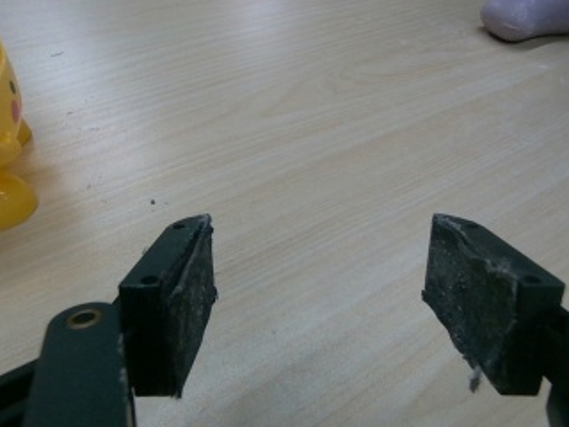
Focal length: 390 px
- the point at x=336, y=310 camera range (metres): 0.15
- the point at x=319, y=354 distance from lens (metres): 0.14
- the point at x=511, y=365 vs the point at x=335, y=153 farther: point at x=335, y=153
- range the point at x=484, y=251 to the point at x=443, y=200 (metres): 0.13
- nearer item, the point at x=255, y=198 vs the point at x=484, y=251: point at x=484, y=251
- the point at x=336, y=310 distance from the point at x=511, y=365 (metres): 0.09
- the point at x=443, y=200 camera distance (metres): 0.20
